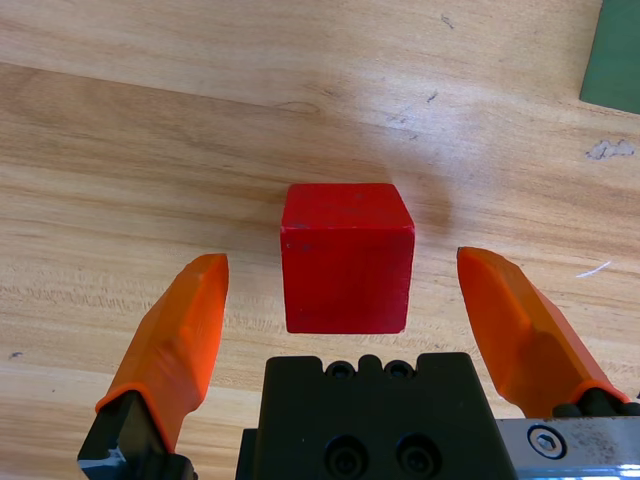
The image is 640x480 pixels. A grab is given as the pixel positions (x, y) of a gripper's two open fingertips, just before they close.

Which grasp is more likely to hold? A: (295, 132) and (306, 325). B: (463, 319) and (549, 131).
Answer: A

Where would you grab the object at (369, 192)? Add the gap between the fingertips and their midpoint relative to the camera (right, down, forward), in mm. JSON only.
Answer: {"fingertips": [[260, 240], [423, 240]], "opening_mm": 62, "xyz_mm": [9, -1, 148]}

